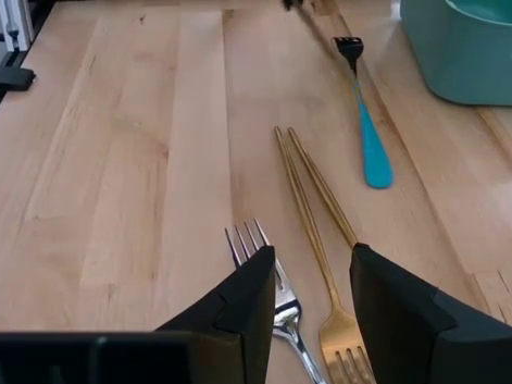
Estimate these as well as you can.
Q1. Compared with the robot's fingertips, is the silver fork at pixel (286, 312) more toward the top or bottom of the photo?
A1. Bottom

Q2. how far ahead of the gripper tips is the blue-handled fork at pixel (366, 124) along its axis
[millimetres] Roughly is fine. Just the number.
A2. 198

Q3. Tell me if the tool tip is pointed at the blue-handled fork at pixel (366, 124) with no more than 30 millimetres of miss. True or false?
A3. False

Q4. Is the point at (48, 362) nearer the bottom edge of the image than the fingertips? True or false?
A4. True

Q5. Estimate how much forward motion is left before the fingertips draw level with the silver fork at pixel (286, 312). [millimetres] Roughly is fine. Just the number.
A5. 64

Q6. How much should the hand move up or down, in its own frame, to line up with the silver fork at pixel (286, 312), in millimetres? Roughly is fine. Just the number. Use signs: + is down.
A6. 72

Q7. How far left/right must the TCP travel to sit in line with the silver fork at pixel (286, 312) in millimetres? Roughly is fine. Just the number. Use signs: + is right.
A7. -9

